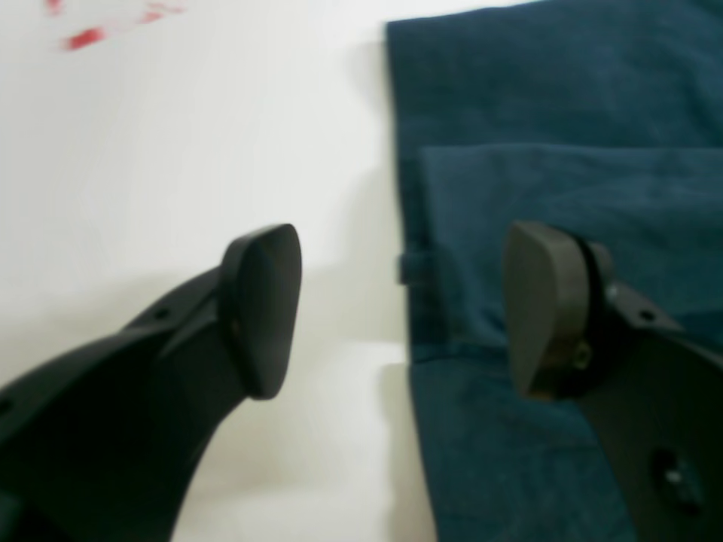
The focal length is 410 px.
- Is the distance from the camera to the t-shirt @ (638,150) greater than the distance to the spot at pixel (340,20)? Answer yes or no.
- no
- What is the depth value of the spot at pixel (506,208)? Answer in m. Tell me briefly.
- In camera coordinates, the spot at pixel (506,208) has a depth of 0.147 metres.
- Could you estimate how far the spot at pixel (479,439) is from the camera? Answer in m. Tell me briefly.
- In camera coordinates, the spot at pixel (479,439) has a depth of 0.157 metres.
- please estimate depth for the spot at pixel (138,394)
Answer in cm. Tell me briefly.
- The spot at pixel (138,394) sits 6.8 centimetres from the camera.
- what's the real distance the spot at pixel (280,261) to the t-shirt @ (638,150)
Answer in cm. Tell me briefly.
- The spot at pixel (280,261) and the t-shirt @ (638,150) sit about 12.9 centimetres from each other.
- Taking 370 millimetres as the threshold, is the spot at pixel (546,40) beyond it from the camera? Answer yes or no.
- no
